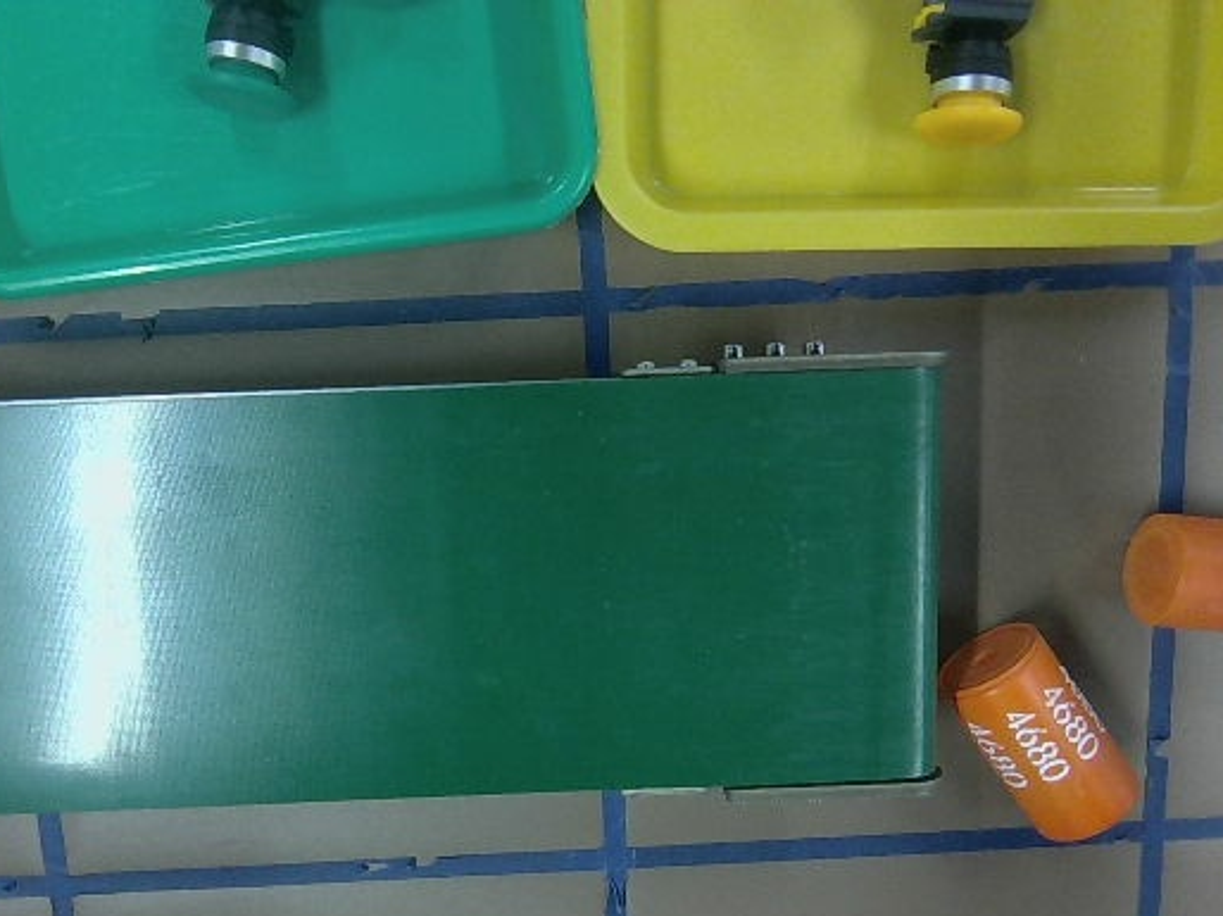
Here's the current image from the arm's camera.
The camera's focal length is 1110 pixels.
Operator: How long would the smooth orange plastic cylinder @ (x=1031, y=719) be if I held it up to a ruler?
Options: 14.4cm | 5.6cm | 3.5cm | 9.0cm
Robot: 9.0cm
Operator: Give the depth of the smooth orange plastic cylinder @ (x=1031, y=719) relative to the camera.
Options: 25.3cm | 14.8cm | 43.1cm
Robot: 43.1cm
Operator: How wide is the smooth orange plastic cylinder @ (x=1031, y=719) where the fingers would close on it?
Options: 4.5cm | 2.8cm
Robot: 4.5cm
